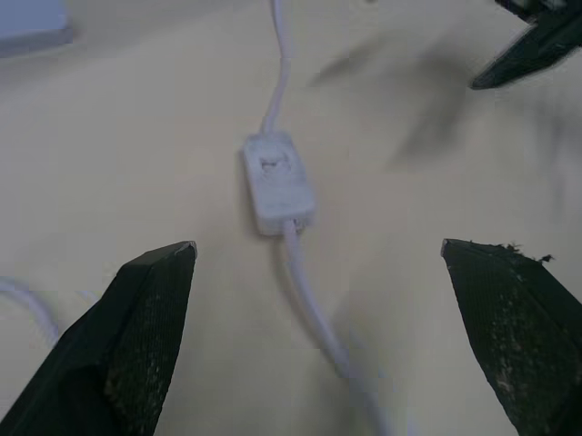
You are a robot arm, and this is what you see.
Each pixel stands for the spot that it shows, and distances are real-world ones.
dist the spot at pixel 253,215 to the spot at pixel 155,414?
About 114 millimeters
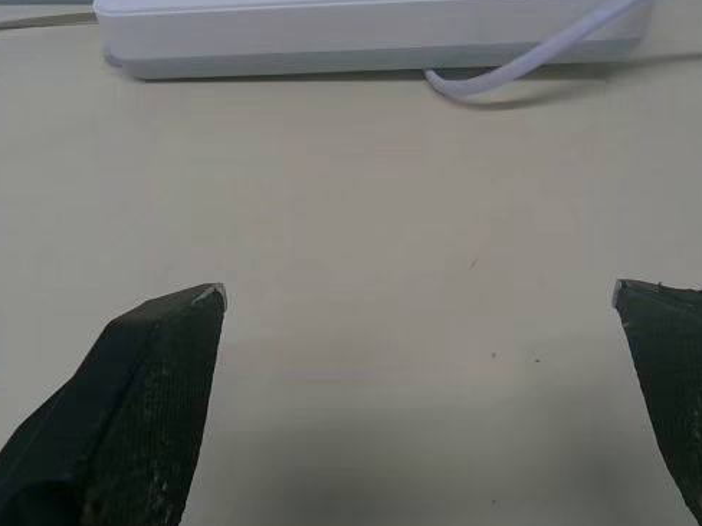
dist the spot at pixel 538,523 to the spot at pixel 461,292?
About 58 millimeters
